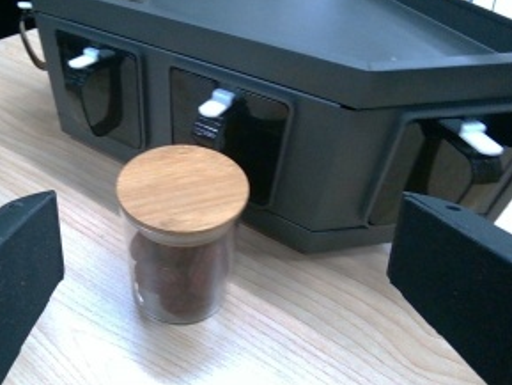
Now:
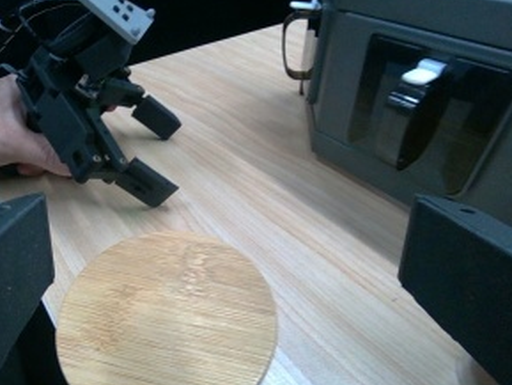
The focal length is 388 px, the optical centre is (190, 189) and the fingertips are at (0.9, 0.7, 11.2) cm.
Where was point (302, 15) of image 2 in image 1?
[29, 14]
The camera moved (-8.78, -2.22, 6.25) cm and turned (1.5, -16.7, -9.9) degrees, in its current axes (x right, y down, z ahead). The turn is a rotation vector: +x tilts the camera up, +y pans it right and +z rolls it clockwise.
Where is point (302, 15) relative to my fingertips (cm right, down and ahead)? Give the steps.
Match in image 1: (29, 14)
Lens distortion: small
With the camera's turn undone = (29, 14) rotated by (-1.5, 16.7, 9.9) degrees = (179, 23)
Parallax in x = 179 - 302 = -123 px
Pixels from centre = 179 - 190 = -11 px
Depth = (focal length * move right - pixels from centre * move ahead) / parallax = (388 * (-8.78) - (-11) * 6.25) / (-123) = (-3406.64 - (-68.75)) / (-123) = -3337.89 / (-123) = 27.1 cm
Right of the camera = (x - centre x) * depth / focal length = (302 - 190) * 27.1 / 388 = 7.8 cm
Down from the camera = (y - centre y) * depth / focal length = (15 - 189) * 27.1 / 388 = -12.2 cm
Offset = (right, down, depth) - fingertips = (7.8, -12.2, 27.1) - (0.9, 0.7, 11.2) = (6.9, -12.9, 15.9) cm
Would closing now pinch that exact spot? no
